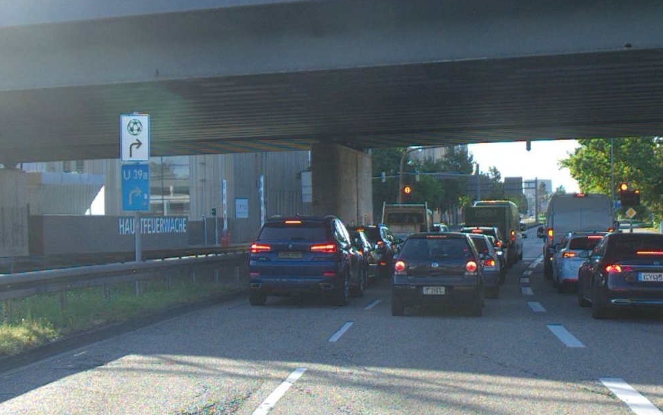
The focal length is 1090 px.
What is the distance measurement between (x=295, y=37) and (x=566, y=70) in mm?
6650

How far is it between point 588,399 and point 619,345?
15.2ft

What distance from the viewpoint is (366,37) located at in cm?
2546

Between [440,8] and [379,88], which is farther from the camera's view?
[379,88]

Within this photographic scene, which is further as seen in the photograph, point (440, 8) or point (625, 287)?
point (440, 8)

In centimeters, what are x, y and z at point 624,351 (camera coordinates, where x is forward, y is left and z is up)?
(1326, -361, -169)

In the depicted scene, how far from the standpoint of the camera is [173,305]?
762 inches

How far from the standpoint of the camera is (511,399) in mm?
9718

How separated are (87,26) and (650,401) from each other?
21079mm

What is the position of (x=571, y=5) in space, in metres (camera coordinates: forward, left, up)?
(23.84, -5.24, 4.21)

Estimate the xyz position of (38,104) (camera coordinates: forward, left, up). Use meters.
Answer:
(31.90, 8.49, 2.82)

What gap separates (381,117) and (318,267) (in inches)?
695

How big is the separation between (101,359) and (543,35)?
14.5 metres

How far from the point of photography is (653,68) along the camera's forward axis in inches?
1051

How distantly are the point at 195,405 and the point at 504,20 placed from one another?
1680cm

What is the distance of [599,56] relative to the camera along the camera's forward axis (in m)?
24.4

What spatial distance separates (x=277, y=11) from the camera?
26.2 meters

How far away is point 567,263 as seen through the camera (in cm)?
2594

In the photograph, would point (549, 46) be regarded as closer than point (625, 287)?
No

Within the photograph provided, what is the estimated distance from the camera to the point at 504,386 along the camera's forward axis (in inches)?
410

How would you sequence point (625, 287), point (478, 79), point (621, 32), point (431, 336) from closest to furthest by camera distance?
point (431, 336) → point (625, 287) → point (621, 32) → point (478, 79)

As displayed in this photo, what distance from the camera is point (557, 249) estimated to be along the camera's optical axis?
28.1m

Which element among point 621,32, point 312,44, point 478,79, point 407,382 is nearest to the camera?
point 407,382
